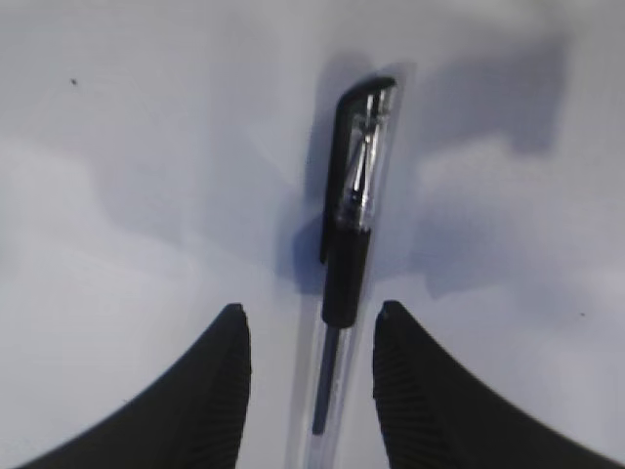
Quick one: depth of the surface at (x=112, y=118)? (Unit: meters) Tell me briefly.
=> From the lens, the surface at (x=112, y=118) is about 0.12 metres away.
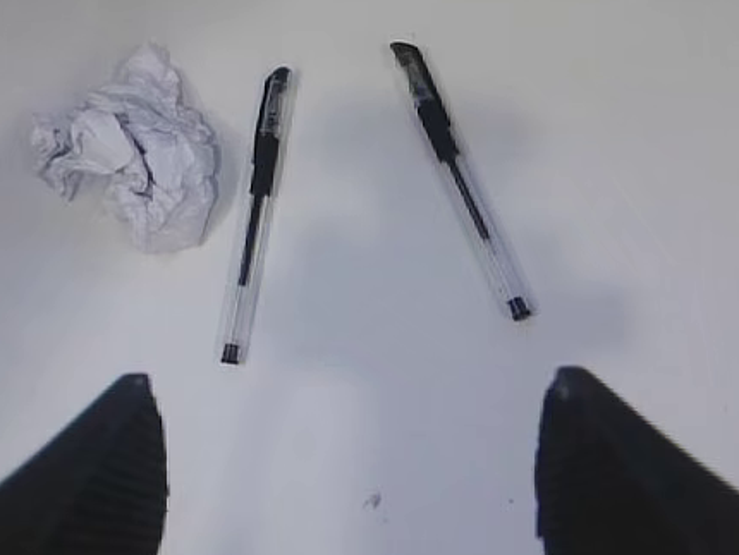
Quick one: depth of the surface at (x=533, y=442)? (Unit: meters) Tell me briefly.
=> From the lens, the surface at (x=533, y=442) is about 0.36 metres away.
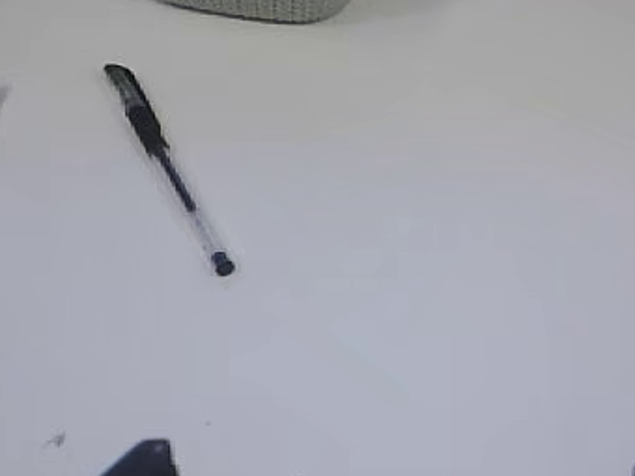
Quick one: depth of the surface at (x=480, y=58)? (Unit: meters) Tell me briefly.
=> From the lens, the surface at (x=480, y=58) is about 0.53 metres away.
